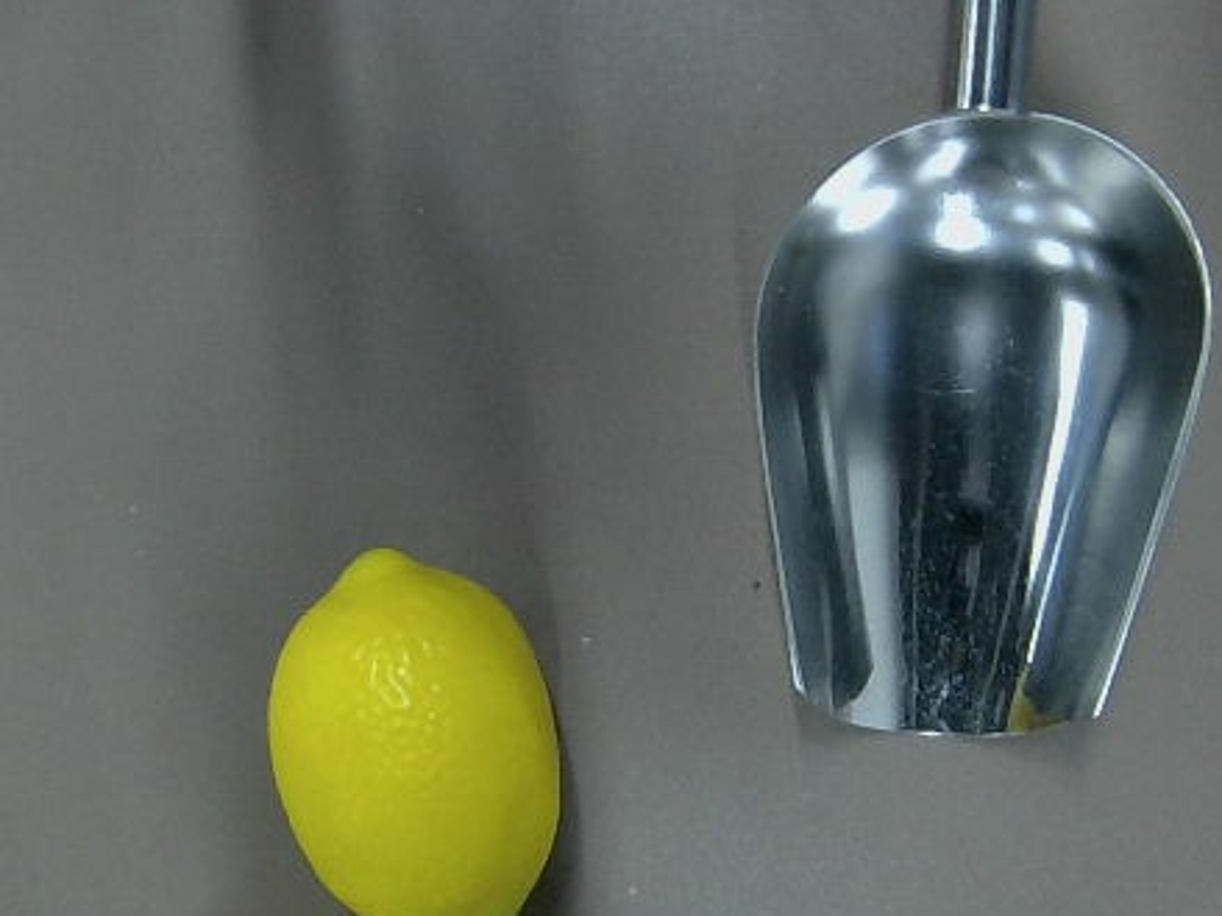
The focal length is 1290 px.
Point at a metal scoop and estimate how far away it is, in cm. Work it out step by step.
Position in the image: (978, 424)
Opposite edges: (806, 206), (1210, 322)
Span in pixels = √((1210 - 806)² + (322 - 206)²) = 420 px
Real span ≈ 9.1 cm
Depth = focal length · real span / span in pixels = 1290 · 9.1 / 420 = 27.9 cm
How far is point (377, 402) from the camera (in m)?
0.342
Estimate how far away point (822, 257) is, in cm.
29.0
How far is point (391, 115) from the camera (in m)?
0.344
